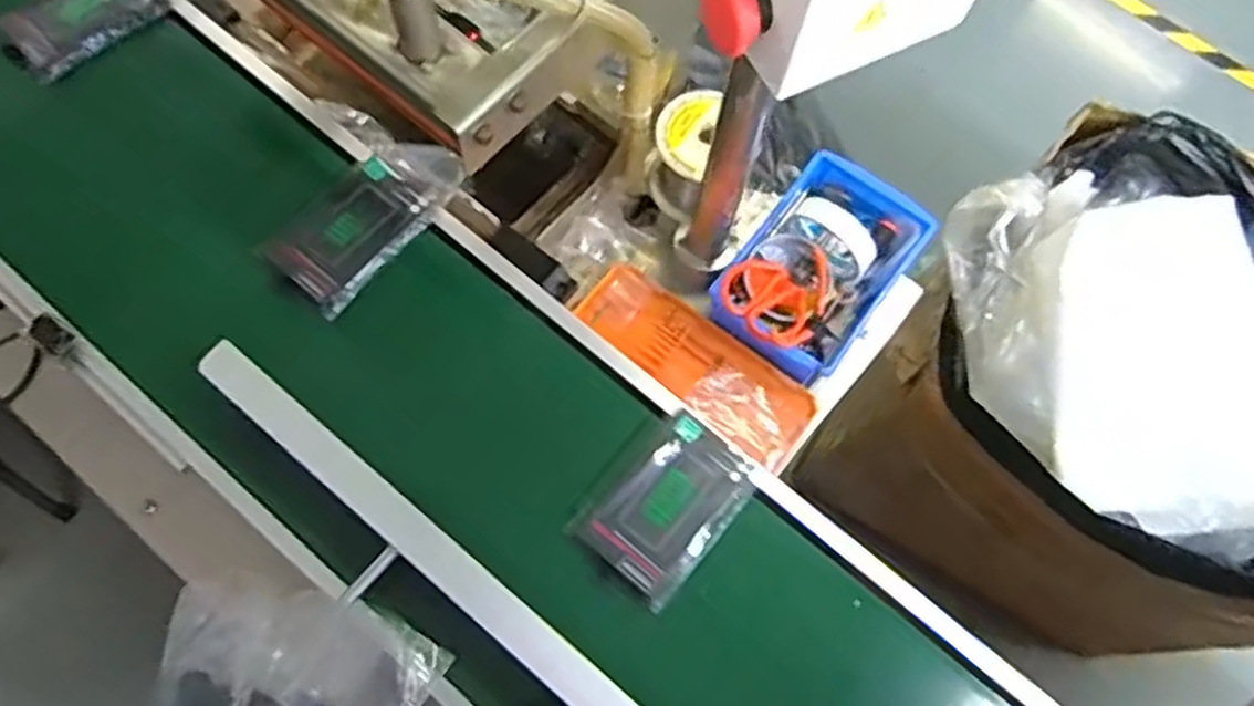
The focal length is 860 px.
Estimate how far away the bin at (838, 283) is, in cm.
83.9
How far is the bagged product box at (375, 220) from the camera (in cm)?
77.0
